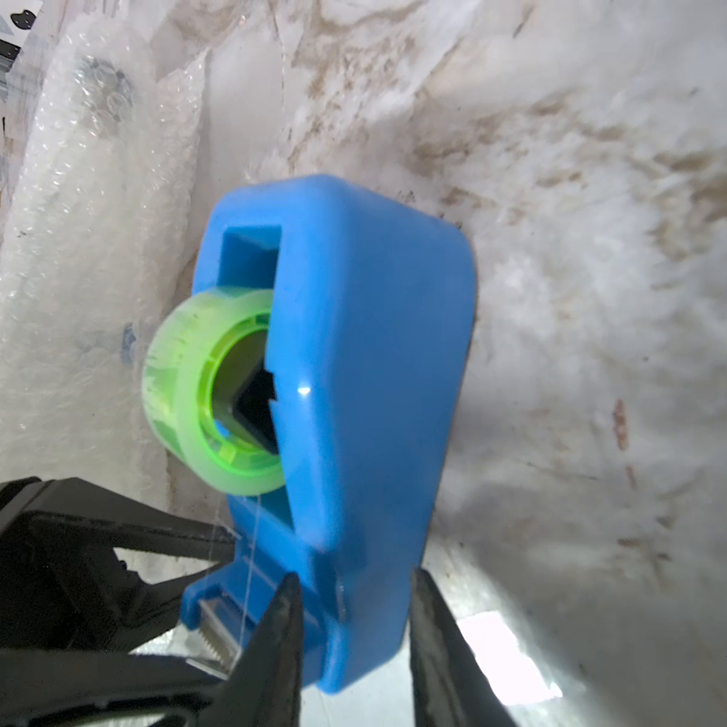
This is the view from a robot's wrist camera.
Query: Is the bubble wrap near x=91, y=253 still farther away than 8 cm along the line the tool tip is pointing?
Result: yep
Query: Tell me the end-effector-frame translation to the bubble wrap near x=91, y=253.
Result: You'd move 12.6 cm left, 4.5 cm up and 12.9 cm forward.
